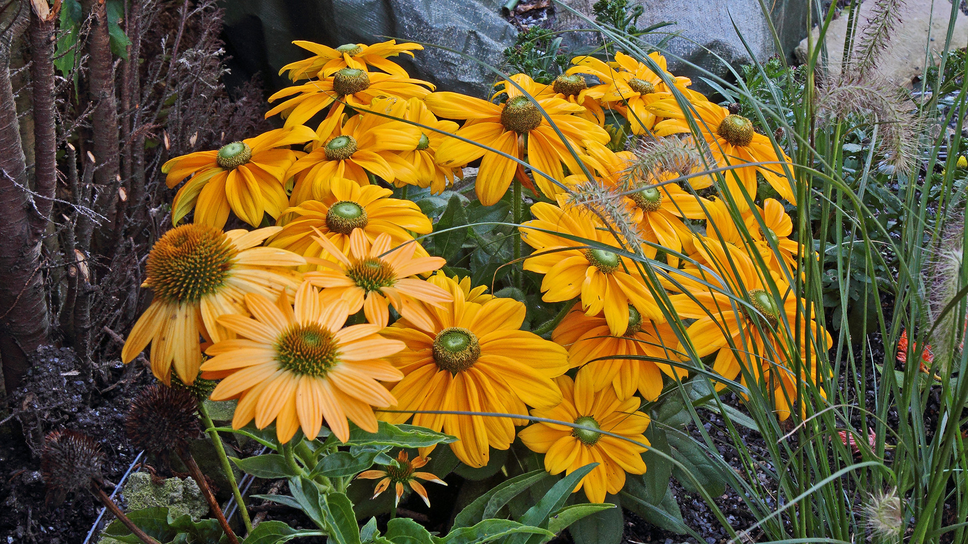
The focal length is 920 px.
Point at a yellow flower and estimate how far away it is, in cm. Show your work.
Location: (302, 366)
Endpoints: (207, 352), (399, 378)
Size in pixels = sqrt((399 - 207)**2 + (378 - 352)**2) = 194 px
Real size ~ 9.1 cm
Distance = focal length * real size / size in pixels = 920 * 9.1 / 194 = 43.2 cm
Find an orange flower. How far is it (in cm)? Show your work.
Location: (377, 279)
Endpoints: (314, 261), (451, 296)
Size in pixels = sqrt((451 - 314)**2 + (296 - 261)**2) = 141 px
Real size ~ 7.8 cm
Distance = focal length * real size / size in pixels = 920 * 7.8 / 141 = 50.9 cm
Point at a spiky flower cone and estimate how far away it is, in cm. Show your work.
Location: (69, 464)
Endpoints: (49, 504), (82, 433)
Size in pixels = sqrt((82 - 49)**2 + (504 - 433)**2) = 78 px
Real size ~ 3.7 cm
Distance = focal length * real size / size in pixels = 920 * 3.7 / 78 = 43.6 cm
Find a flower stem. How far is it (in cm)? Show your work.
Location: (226, 465)
Endpoints: (200, 402), (251, 531)
Size in pixels = sqrt((251 - 200)**2 + (531 - 402)**2) = 139 px
Real size ~ 7.5 cm
Distance = focal length * real size / size in pixels = 920 * 7.5 / 139 = 49.6 cm
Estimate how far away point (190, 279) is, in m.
0.444
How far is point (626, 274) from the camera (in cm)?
57.9
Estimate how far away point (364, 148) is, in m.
0.633
